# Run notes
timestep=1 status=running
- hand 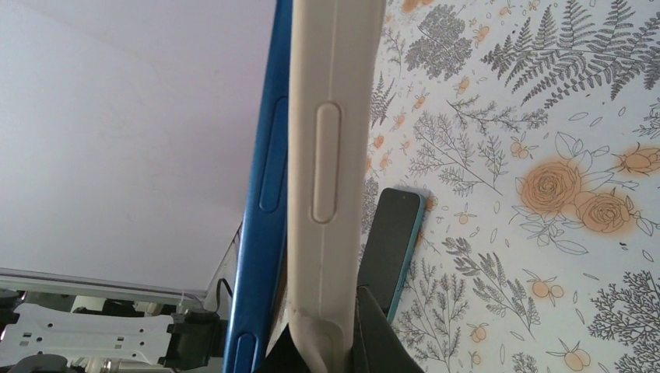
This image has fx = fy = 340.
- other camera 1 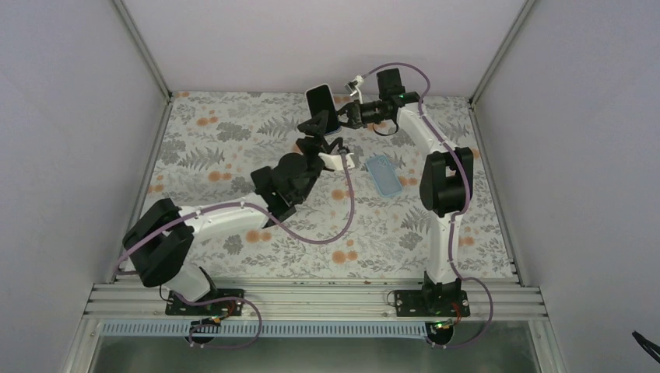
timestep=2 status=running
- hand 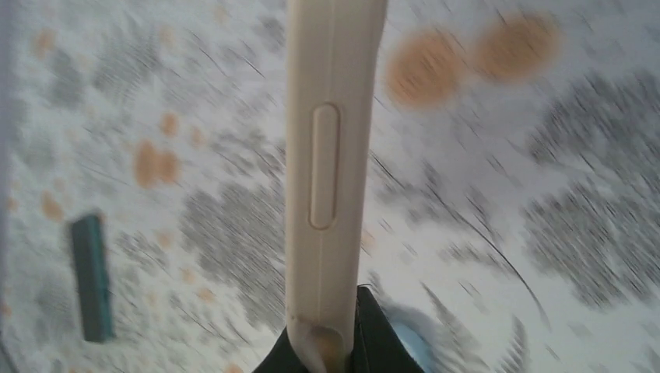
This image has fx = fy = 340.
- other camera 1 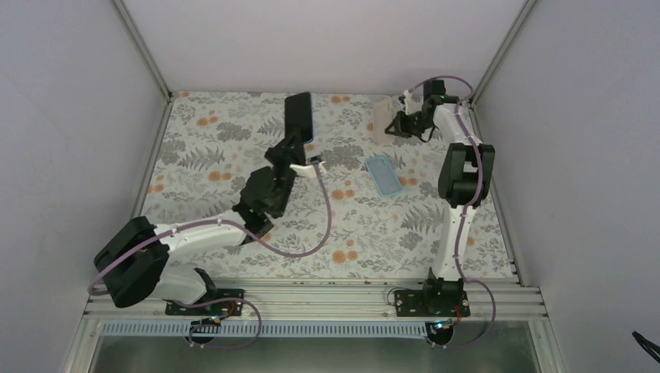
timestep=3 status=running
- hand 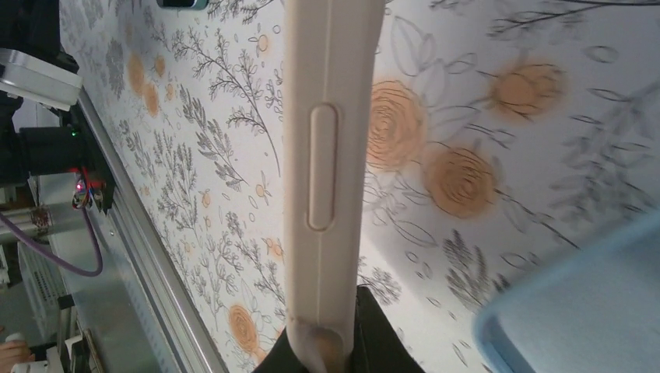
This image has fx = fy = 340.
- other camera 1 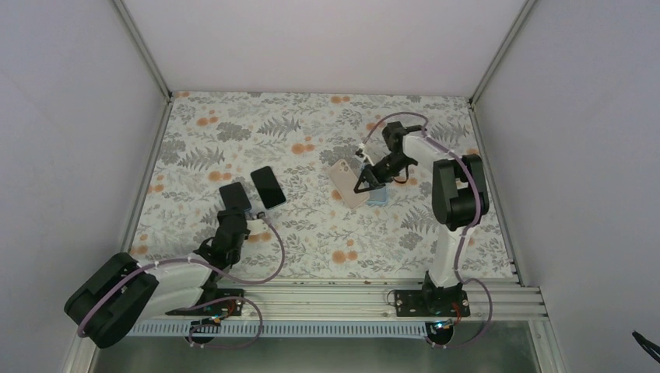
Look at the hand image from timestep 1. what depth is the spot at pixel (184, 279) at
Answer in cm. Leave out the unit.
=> 89.3
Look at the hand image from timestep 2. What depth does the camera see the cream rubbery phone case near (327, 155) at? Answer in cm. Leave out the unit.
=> 4.9
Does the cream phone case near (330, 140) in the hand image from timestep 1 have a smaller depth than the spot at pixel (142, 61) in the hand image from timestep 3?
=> yes
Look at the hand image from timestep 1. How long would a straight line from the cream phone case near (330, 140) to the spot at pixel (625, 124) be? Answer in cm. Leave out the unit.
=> 27.0
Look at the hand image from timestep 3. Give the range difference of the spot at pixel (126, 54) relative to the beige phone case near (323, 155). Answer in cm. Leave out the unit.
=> 28.4
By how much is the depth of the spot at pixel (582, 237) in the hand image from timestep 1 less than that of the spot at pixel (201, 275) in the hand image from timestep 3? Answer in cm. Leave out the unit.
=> 7.0
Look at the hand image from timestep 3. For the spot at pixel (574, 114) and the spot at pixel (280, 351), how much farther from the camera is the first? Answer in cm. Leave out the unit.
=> 4.2
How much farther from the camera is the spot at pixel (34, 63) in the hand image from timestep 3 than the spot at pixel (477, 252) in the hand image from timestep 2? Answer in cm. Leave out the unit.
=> 8.8
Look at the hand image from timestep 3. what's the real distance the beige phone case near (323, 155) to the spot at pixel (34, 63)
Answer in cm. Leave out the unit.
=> 30.4
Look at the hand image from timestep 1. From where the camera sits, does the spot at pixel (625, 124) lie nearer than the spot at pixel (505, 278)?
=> yes
